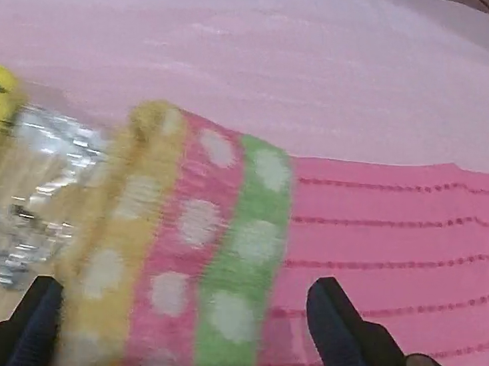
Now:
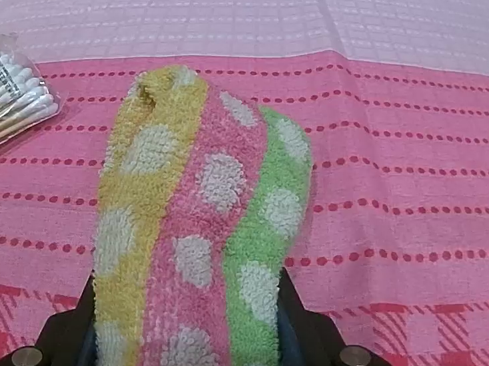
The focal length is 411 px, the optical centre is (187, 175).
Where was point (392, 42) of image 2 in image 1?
[484, 144]
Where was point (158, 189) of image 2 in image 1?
moved
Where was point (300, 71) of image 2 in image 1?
[427, 185]
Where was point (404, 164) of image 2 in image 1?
out of view
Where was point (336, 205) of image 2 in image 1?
[479, 339]
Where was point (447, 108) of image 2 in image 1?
out of view
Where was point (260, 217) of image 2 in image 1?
moved
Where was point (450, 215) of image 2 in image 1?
out of view
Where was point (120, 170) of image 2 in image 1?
moved
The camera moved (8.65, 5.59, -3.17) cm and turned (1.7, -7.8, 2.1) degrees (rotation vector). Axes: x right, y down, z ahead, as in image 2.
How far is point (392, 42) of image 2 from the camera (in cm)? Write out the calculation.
In image 1: (484, 144)
Lens distortion: too large to triangulate
Depth ≈ 20.5 cm
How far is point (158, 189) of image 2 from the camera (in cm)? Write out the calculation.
In image 1: it moved, so can't triangulate
Depth ≈ 9.9 cm
